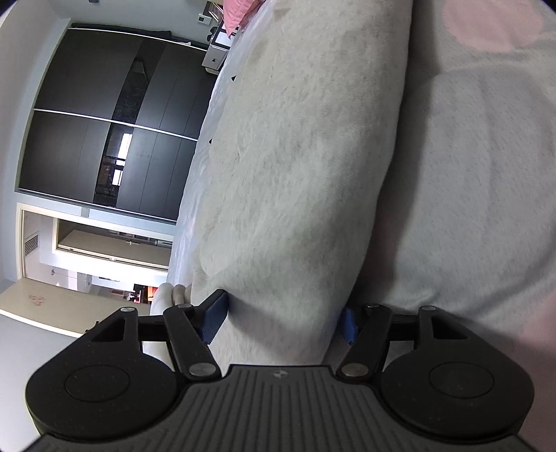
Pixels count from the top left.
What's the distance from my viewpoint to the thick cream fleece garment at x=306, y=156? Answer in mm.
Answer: It's roughly 126 mm from the lens.
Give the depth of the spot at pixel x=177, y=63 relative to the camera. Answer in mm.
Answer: Approximately 1928 mm.
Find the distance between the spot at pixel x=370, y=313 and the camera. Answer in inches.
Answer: Estimated at 4 in.
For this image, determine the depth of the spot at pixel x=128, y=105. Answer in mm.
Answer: Looks like 1873 mm.
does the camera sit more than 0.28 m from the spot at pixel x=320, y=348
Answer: no
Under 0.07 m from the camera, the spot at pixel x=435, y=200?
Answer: no
